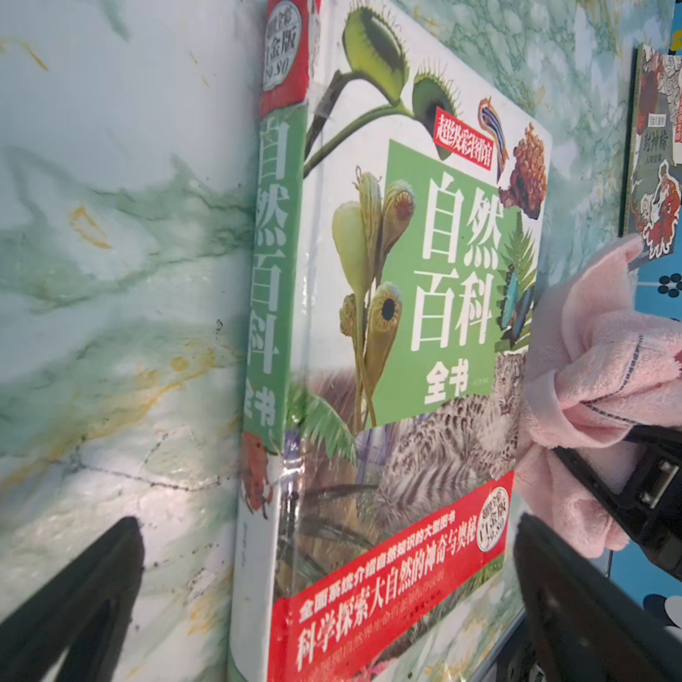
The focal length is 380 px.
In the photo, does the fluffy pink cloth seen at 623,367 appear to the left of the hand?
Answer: no
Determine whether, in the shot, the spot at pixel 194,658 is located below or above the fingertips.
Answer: below
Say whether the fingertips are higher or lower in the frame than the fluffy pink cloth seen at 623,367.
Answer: lower
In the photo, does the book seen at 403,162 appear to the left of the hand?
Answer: no
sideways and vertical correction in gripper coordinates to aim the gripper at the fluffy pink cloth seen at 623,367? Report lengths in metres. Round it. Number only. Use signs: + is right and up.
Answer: [0.17, -0.03]
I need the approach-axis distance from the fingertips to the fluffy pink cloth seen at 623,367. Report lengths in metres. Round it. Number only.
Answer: 0.12
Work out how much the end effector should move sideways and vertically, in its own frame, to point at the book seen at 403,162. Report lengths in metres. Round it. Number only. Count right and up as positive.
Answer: [0.03, 0.07]
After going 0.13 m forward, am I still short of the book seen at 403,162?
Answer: no
